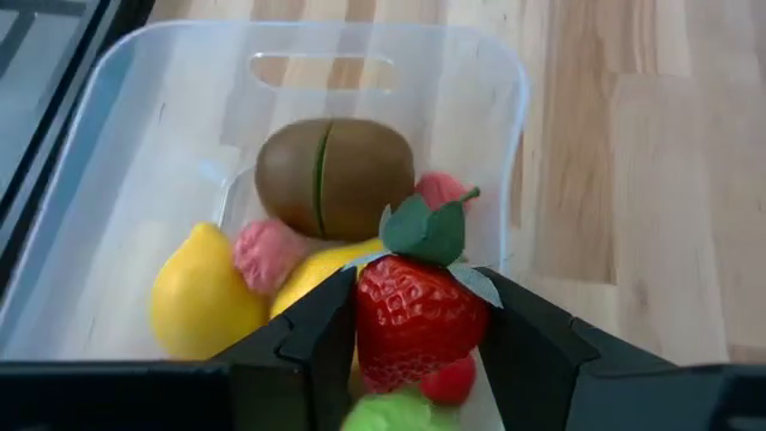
Guess how far the yellow lemon at x=208, y=311 is from the lens. Answer in mm. Roughly is fine.
135 mm
What's the minimum gripper opening that fits around the red strawberry at x=421, y=315 in mm? Roughly is fine.
29 mm
